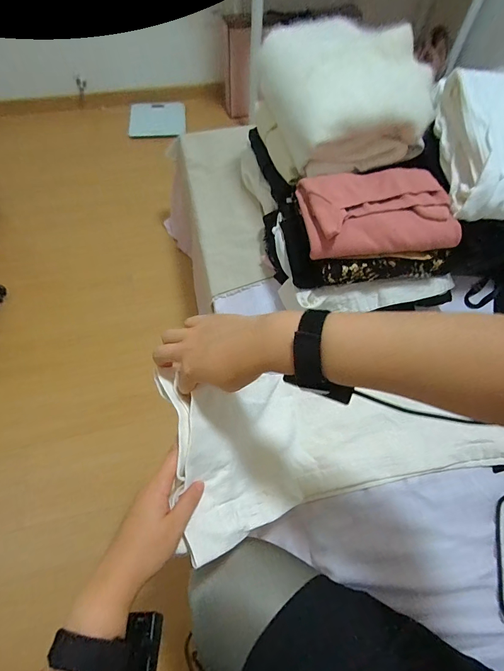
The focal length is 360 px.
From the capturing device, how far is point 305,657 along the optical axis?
1.482ft

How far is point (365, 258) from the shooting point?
57.0 centimetres

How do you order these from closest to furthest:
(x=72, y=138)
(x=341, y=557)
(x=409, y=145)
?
(x=341, y=557) < (x=409, y=145) < (x=72, y=138)

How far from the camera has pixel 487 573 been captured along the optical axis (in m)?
0.476

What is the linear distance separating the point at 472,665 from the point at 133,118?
2.122m

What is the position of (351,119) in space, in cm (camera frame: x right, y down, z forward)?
(16.1, -34.8, 57.3)

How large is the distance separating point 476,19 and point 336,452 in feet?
6.696

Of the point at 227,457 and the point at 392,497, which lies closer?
the point at 227,457

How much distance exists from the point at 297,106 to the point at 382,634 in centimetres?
79.5

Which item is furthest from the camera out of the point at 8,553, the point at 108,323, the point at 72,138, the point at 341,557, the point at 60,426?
the point at 72,138

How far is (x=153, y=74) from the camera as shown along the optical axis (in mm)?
1764

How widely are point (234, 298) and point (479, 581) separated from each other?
59.5 centimetres

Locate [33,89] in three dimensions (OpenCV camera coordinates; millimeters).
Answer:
(-968, -1094, 1577)

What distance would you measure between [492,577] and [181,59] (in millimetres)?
2189

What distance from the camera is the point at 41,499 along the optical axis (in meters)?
1.008

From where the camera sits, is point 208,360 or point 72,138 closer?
point 208,360

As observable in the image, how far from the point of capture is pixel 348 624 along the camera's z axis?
47.4cm

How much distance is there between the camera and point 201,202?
864 millimetres

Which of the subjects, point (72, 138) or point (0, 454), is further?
point (72, 138)

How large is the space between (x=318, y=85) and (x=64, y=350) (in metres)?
1.024

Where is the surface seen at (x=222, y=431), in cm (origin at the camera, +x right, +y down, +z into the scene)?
(-3.5, 11.5, 42.6)

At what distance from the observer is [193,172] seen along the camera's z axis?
36.00 inches

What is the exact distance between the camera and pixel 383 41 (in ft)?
2.065
